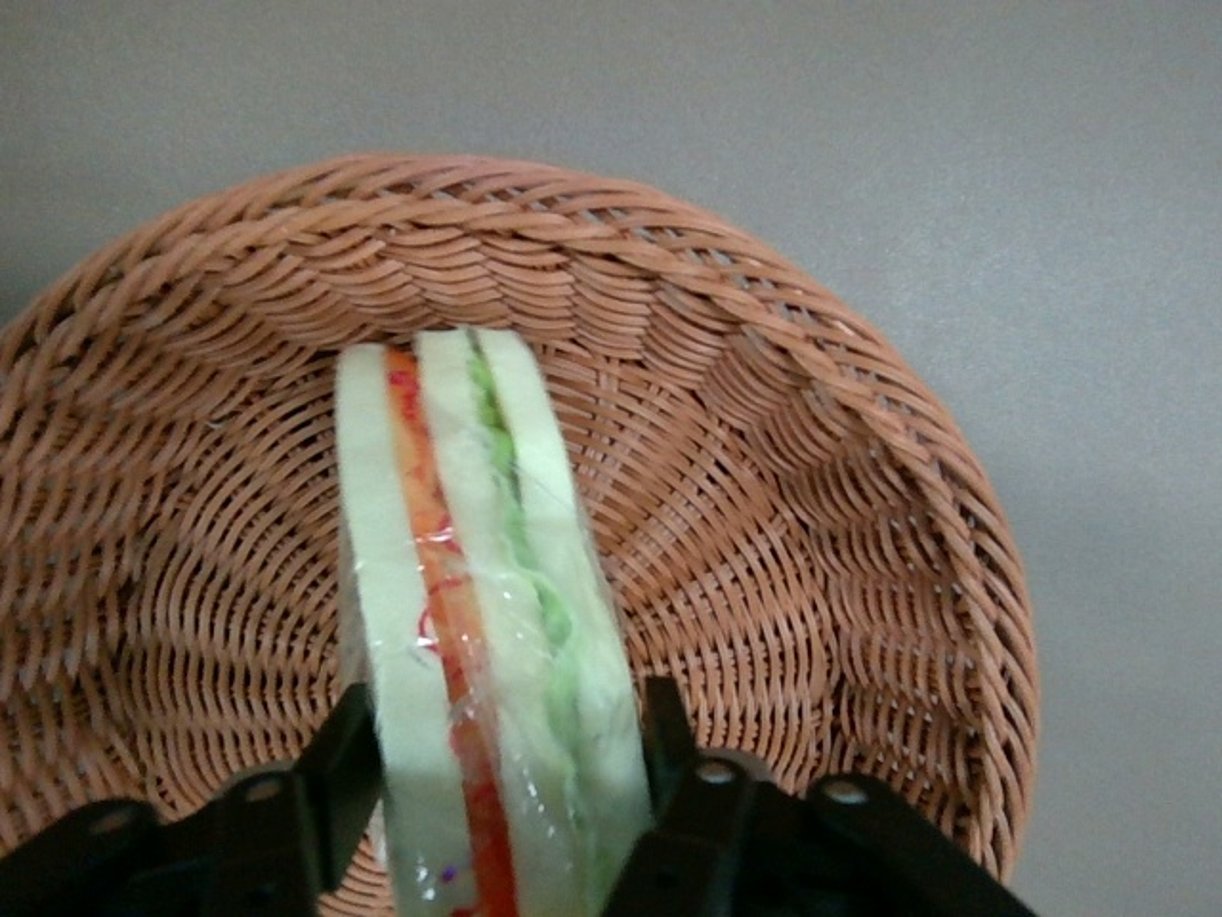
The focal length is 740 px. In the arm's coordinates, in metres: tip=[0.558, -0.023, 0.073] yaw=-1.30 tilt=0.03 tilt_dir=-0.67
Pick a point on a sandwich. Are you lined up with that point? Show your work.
Sandwich: at (489, 631)
Where the gripper would land: (561, 705)
Error right in the image ≈ -0.011 m
Error up in the image ≈ 0.027 m
Image right, in the arm's axes = (cos(yaw), sin(yaw)) = (cos(-1.30), sin(-1.30)) = (0.267, -0.964)
Image up, in the arm's axes = (-sin(yaw), cos(yaw)) = (0.964, 0.267)
Move = error right × image right + error up × image up = -0.011 × (0.267, -0.964) + 0.027 × (0.964, 0.267) = (0.023, 0.018) m
Goal = tip + move = (0.558, -0.023) + (0.023, 0.018) = (0.581, -0.005) m
Distance to move = √(0.023² + 0.018²) = 0.029 m
Lined up (within 0.02 m)? 0.029 ≥ 0.02, so no
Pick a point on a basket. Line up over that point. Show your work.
Basket: at (841, 495)
Where the gripper would land: (561, 705)
Error right in the image ≈ 0.074 m
Error up in the image ≈ 0.040 m
Image right, in the arm's axes = (cos(yaw), sin(yaw)) = (cos(-1.30), sin(-1.30)) = (0.267, -0.964)
Image up, in the arm's axes = (-sin(yaw), cos(yaw)) = (0.964, 0.267)
Move = error right × image right + error up × image up = 0.074 × (0.267, -0.964) + 0.040 × (0.964, 0.267) = (0.058, -0.061) m
Goal = tip + move = (0.558, -0.023) + (0.058, -0.061) = (0.616, -0.084) m
Distance to move = √(0.058² + (-0.061)²) = 0.084 m
Already lined up (within 0.02 m)? 0.084 ≥ 0.02, so no
